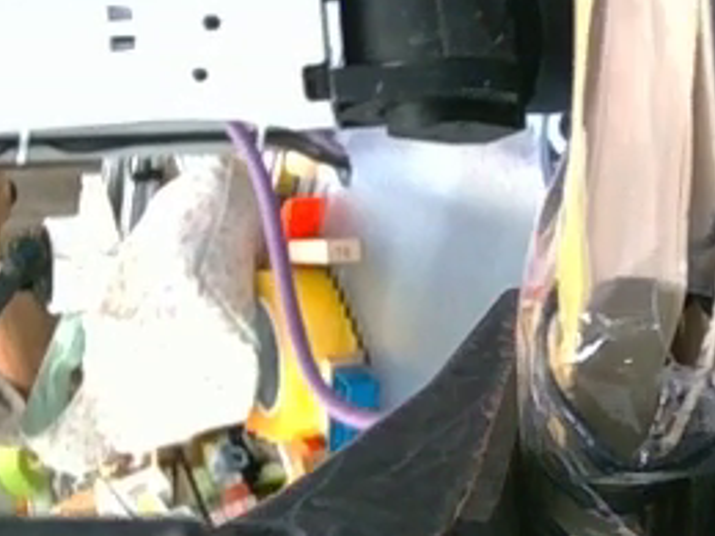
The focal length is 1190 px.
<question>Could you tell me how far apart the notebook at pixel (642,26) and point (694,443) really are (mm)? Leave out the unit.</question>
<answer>33</answer>
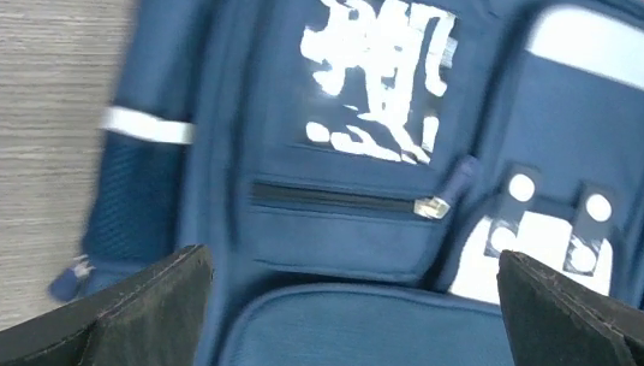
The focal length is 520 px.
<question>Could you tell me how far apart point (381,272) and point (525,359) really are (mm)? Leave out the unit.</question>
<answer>153</answer>
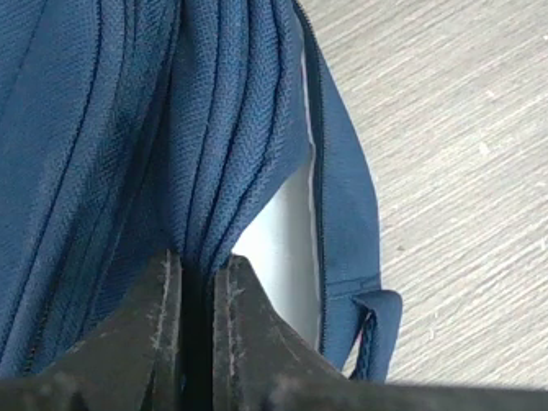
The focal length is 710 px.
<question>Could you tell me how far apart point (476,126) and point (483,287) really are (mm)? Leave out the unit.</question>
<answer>87</answer>
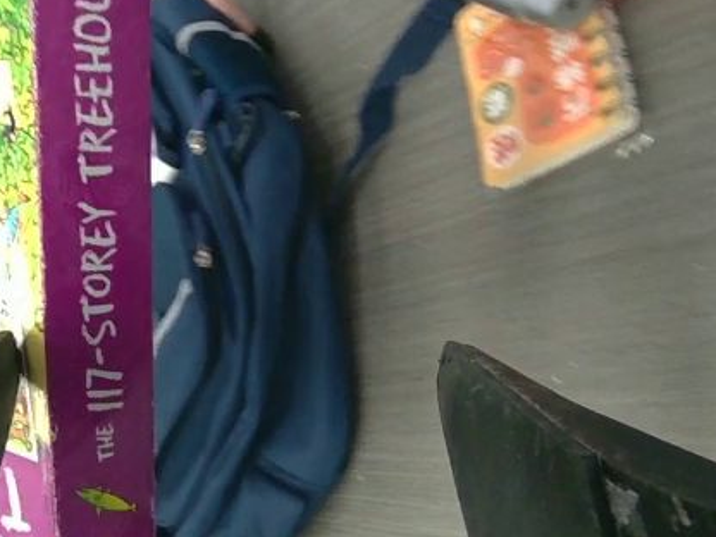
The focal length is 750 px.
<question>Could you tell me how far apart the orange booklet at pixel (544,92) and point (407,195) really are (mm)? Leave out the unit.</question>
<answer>108</answer>
